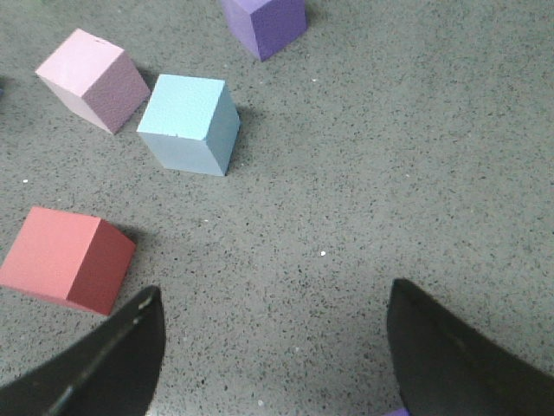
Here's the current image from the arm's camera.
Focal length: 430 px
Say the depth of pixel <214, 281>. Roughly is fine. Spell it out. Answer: fourteen inches
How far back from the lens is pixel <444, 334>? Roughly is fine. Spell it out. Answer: three inches
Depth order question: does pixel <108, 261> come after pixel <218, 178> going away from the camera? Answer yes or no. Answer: no
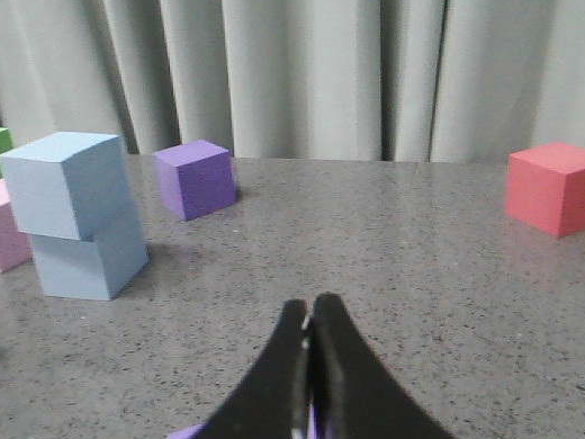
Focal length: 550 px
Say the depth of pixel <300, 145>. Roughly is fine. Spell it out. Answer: twenty-nine inches
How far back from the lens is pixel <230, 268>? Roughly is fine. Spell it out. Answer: nineteen inches
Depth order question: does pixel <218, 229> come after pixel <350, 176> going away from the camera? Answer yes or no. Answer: no
